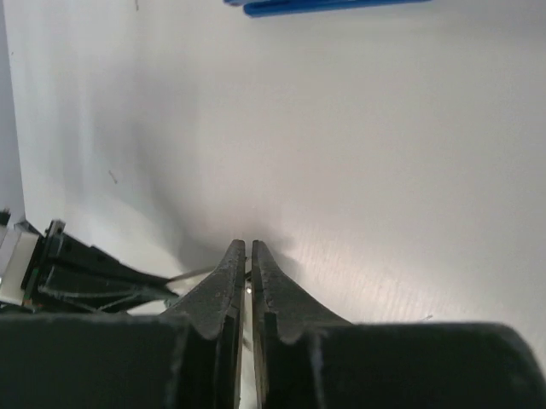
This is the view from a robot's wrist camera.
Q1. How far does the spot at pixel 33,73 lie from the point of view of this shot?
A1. 56.7 centimeters

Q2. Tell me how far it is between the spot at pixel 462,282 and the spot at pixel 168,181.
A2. 29.5 centimeters

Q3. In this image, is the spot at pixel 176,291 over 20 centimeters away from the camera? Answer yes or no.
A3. yes

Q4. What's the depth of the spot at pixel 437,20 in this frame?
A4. 21.3 centimeters

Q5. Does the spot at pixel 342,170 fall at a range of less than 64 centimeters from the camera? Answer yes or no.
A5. yes

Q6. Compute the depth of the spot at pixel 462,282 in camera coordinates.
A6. 23.2 centimeters

